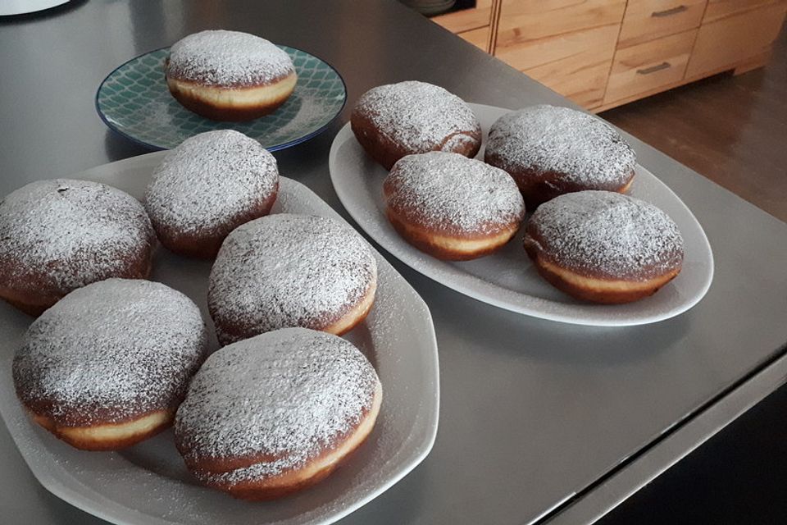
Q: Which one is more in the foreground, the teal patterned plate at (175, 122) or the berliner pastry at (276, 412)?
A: the berliner pastry
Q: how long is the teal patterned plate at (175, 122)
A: 183 millimeters
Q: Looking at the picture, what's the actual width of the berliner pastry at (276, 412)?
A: 107 millimeters
